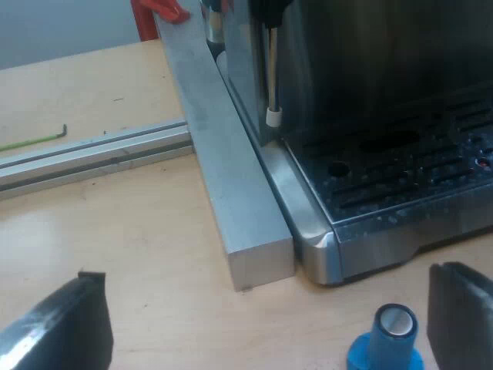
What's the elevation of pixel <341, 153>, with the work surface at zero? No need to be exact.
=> 57 millimeters
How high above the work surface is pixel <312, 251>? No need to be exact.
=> 45 millimeters
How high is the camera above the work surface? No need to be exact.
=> 323 millimeters
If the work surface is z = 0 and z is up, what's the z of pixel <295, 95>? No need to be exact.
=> 100 millimeters
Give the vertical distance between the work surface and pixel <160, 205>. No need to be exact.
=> 0 millimeters
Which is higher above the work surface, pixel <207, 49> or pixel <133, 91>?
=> pixel <207, 49>
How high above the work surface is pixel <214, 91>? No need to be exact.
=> 49 millimeters
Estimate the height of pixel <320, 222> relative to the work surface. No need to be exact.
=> 55 millimeters
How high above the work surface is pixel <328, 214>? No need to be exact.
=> 57 millimeters
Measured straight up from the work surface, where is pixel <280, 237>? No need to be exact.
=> 50 millimeters
